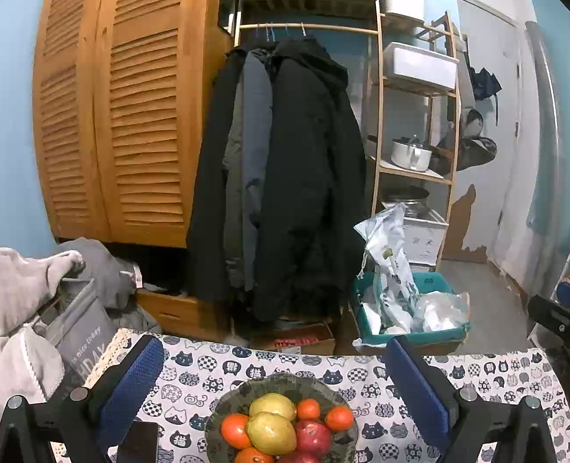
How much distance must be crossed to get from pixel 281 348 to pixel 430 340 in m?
0.499

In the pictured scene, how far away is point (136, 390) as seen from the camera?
0.074 metres

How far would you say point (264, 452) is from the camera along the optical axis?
0.942 ft

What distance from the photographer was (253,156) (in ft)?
1.991

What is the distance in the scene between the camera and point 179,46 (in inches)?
21.67

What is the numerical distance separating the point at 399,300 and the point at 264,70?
2.361ft

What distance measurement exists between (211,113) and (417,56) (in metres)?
0.633

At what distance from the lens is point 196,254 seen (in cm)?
70.6

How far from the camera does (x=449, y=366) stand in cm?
46.3

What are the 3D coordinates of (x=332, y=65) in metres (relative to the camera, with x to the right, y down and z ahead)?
(0.134, -0.457, 0.626)

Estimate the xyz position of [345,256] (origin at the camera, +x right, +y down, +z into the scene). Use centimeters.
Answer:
(16.5, 6.7, 71.0)

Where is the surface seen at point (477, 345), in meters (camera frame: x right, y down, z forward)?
(0.957, 0.524, 0.971)

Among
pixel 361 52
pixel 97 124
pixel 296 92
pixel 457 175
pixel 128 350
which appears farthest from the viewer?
pixel 457 175

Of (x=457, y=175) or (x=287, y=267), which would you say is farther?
(x=457, y=175)

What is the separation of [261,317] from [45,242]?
0.996 meters

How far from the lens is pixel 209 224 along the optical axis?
2.206ft

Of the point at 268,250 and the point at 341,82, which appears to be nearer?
the point at 268,250

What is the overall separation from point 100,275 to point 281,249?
0.568m

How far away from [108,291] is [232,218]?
18.49 inches

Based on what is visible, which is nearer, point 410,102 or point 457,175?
point 410,102

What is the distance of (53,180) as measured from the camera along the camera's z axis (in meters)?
0.743

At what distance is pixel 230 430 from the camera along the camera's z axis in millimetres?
321

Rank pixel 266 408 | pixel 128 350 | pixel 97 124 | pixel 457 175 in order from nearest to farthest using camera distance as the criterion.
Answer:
pixel 266 408
pixel 128 350
pixel 97 124
pixel 457 175
